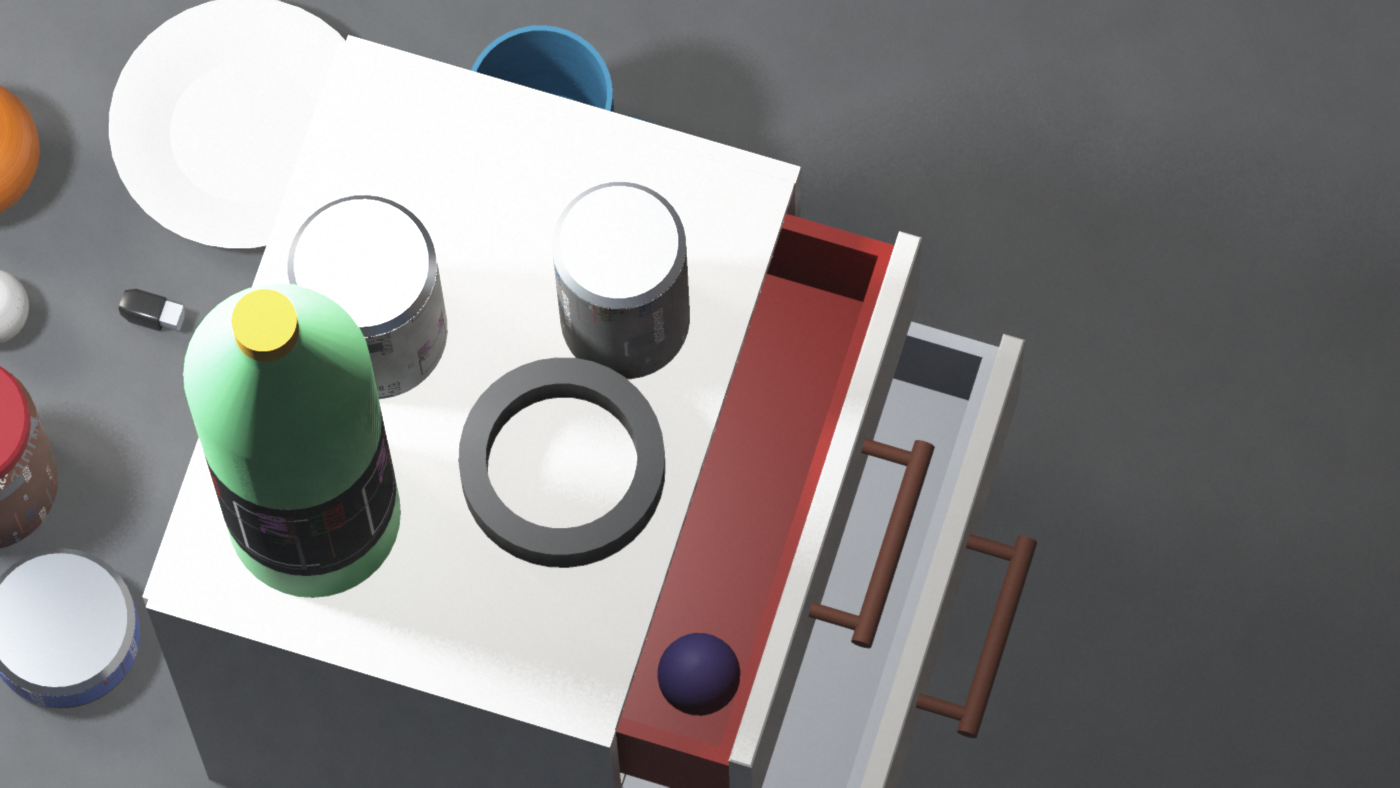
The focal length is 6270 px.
Along the optical axis, the point at (209, 36) is offset behind the can near (622, 278) by 54cm.
The distance from the camera to the plate near (220, 116) comes out to 360cm.
In camera coordinates, the point at (505, 65) has a depth of 354cm.
The nearer to the camera, of the point at (246, 284) and the point at (278, 294), is the point at (278, 294).
